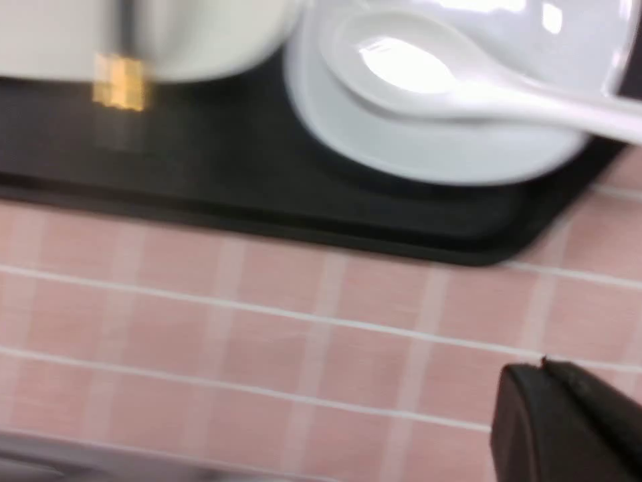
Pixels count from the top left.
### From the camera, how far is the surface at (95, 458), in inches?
I'd estimate 11.8 in.

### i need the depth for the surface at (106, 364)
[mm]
That's 296 mm.

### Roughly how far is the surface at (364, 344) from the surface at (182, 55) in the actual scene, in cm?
Straight line: 16.1 cm.

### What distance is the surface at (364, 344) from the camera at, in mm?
291 mm, roughly.

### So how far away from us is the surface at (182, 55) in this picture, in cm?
28.6 cm or so.

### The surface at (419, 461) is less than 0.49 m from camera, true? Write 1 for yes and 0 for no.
1

